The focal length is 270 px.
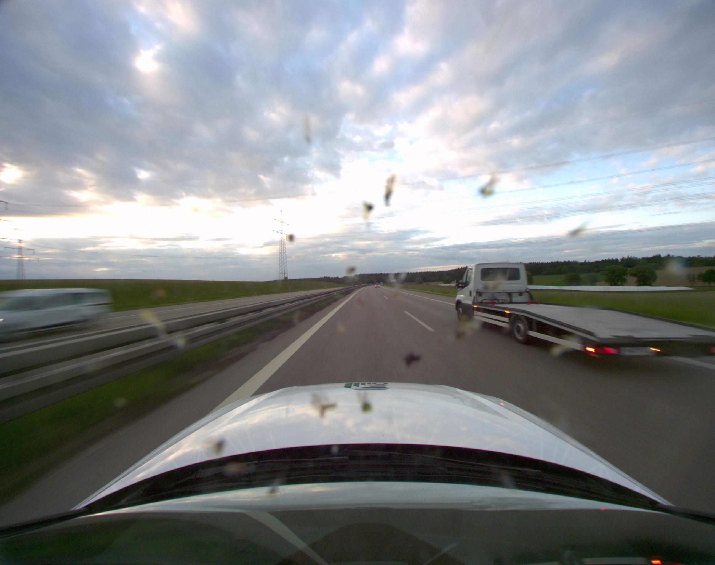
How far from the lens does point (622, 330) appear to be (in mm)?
4099

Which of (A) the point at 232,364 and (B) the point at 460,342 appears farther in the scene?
(B) the point at 460,342

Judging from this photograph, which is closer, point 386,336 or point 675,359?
point 675,359

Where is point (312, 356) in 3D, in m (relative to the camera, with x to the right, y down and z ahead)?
(-1.04, 1.56, 5.63)

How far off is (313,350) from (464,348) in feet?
11.3

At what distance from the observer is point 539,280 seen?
817cm

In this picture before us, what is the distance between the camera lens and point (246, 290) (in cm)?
4946

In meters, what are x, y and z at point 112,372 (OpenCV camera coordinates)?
(-3.04, 1.10, 3.25)

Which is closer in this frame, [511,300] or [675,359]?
[675,359]

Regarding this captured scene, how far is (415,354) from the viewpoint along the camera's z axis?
560cm

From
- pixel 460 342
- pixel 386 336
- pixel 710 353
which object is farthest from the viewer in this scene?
pixel 386 336

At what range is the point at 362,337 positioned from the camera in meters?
7.47

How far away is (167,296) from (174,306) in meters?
7.68

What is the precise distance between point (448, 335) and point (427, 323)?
243 cm

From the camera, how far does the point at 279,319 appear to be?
1041 cm

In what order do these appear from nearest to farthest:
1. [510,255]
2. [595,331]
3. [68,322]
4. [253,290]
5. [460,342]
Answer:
[595,331], [460,342], [510,255], [68,322], [253,290]

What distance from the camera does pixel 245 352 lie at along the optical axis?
5.91 metres

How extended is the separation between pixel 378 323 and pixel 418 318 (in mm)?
2136

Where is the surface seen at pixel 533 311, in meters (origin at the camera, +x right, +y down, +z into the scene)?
(4.01, 0.70, 6.28)

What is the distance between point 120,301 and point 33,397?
45.2 feet

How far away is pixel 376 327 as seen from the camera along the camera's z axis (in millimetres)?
8968

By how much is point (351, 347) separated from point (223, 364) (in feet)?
8.78

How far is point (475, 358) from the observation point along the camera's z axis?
522 centimetres
